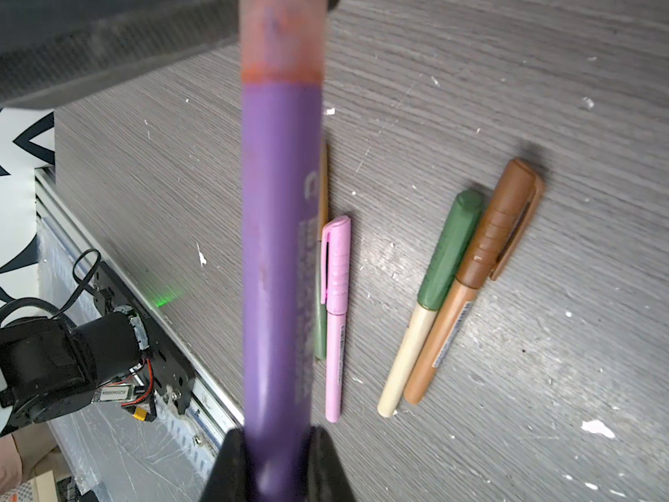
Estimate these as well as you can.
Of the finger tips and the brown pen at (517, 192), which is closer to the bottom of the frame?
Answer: The finger tips
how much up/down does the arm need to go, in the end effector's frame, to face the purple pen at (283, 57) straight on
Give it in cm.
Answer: 8.2 cm up
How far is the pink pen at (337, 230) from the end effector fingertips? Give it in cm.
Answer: 14.5 cm
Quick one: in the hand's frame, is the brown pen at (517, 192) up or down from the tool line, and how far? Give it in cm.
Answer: 2.6 cm up
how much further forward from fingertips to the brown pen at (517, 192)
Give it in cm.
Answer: 9.1 cm
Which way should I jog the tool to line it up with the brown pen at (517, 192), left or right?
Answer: Right
